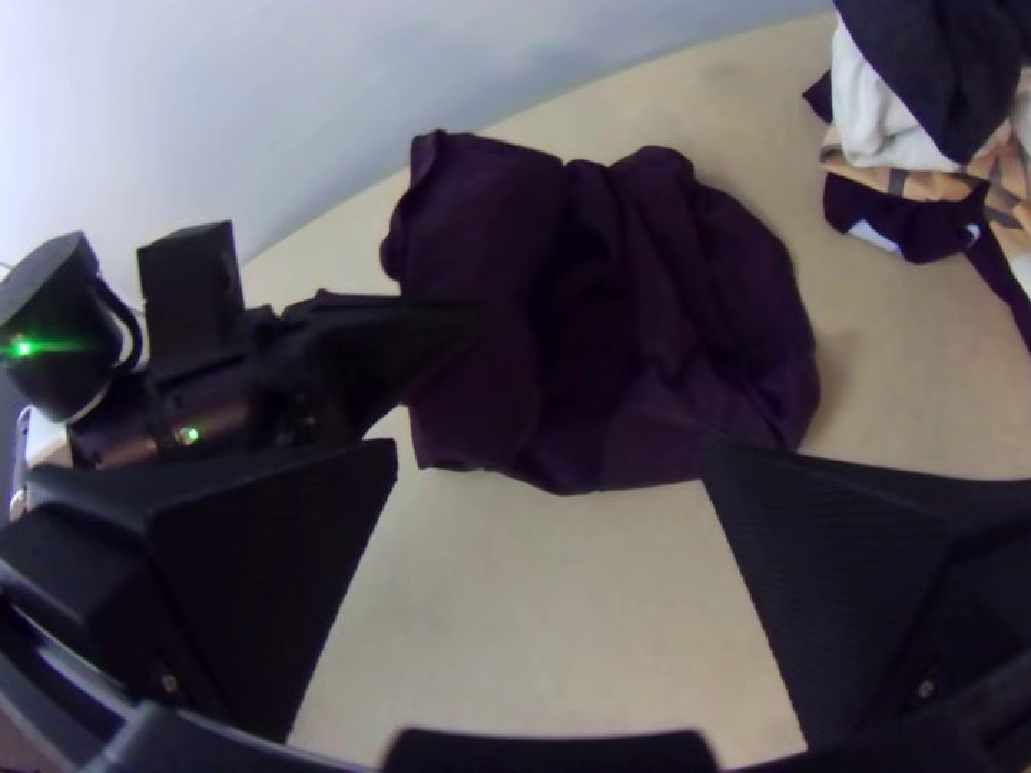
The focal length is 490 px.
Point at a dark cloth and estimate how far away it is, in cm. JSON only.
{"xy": [640, 361], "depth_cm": 29.4}
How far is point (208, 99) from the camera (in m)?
0.41
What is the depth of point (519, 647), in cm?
31.1
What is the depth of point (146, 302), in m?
0.14
